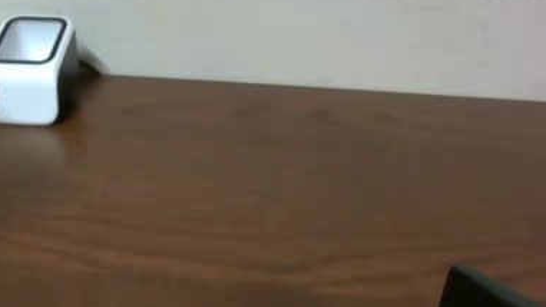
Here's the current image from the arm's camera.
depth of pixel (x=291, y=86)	0.61 metres
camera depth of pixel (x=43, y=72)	0.44 metres
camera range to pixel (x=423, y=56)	0.60 metres
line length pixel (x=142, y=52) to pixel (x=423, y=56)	0.35 metres
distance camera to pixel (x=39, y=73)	0.44 metres
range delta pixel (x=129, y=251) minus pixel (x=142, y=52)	-0.25 metres
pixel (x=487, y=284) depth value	0.09 metres
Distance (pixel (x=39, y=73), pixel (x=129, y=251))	0.23 metres
